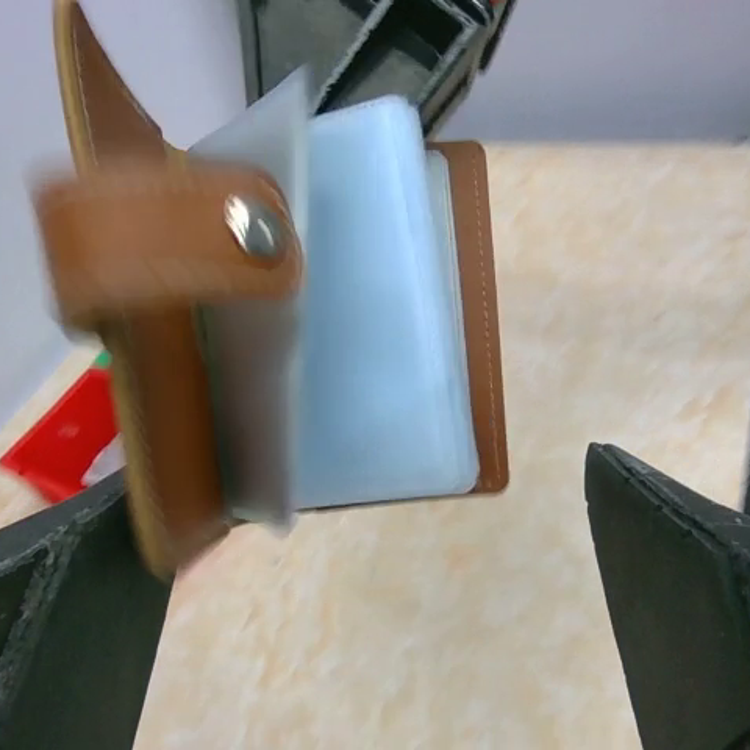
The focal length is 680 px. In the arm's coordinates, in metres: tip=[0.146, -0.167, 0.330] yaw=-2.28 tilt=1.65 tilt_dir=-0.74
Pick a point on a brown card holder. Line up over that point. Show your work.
Brown card holder: pixel (153, 250)
Spot straight below the gripper: (387, 462)
Offset right in the picture ≈ -0.007 m
Offset up in the picture ≈ -0.021 m, after correcting for the viewing angle (in raw pixels, the point is above the landing spot)
Picture right, in the arm's axes = (cos(yaw), sin(yaw)) = (cos(-2.28), sin(-2.28)) = (-0.651, -0.759)
Picture up, in the arm's axes = (-sin(yaw), cos(yaw)) = (0.759, -0.651)
Move = offset right × picture right + offset up × picture up = -0.007 × (-0.651, -0.759) + (-0.021) × (0.759, -0.651) = (-0.011, 0.019) m
New position = tip + move = (0.146, -0.167) + (-0.011, 0.019) = (0.135, -0.148) m
Length of the move = √((-0.011)² + 0.019²) = 0.022 m
Lined up before moving (within 0.02 m)? 0.022 ≥ 0.02, so no
